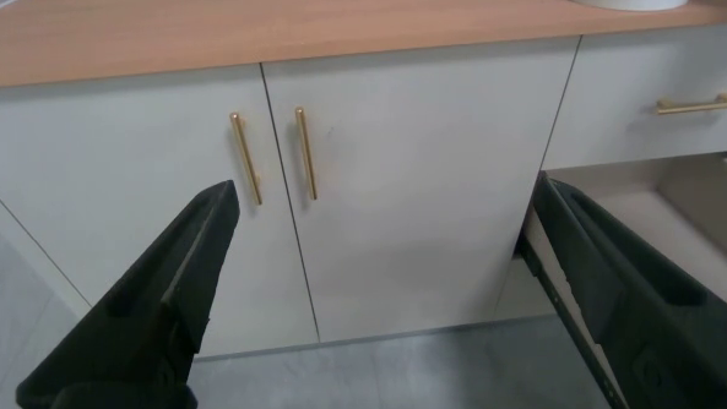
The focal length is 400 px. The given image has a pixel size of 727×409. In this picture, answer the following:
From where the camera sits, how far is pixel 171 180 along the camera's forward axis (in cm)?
55.7

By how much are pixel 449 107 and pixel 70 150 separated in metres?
0.49

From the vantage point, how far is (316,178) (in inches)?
23.51

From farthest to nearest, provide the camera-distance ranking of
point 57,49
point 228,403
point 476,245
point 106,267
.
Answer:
point 228,403, point 476,245, point 106,267, point 57,49

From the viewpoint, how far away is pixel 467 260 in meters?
0.79

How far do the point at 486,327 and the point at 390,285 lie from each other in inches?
16.22

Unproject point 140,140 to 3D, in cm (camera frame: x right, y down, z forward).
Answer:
(-28.6, -8.2, 51.0)

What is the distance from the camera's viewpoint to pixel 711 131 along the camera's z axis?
2.181 feet

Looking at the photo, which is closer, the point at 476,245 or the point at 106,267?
the point at 106,267

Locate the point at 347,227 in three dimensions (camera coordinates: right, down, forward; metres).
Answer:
(-0.027, 0.038, 0.679)

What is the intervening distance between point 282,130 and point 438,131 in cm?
21.9

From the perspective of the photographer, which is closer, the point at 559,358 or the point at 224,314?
the point at 224,314

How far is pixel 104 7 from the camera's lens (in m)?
0.62

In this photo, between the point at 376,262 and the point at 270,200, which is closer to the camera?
the point at 270,200

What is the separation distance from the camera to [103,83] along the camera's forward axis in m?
0.46

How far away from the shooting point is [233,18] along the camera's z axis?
53.7cm

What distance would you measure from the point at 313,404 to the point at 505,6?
90.6 cm

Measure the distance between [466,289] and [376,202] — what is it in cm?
34.4

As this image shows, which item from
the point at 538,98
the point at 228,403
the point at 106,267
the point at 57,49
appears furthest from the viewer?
the point at 228,403

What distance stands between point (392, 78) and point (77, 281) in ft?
1.98

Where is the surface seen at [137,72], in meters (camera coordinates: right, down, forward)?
(-0.254, -0.148, 0.448)

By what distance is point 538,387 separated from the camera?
37.69 inches

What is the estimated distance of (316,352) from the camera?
3.424ft
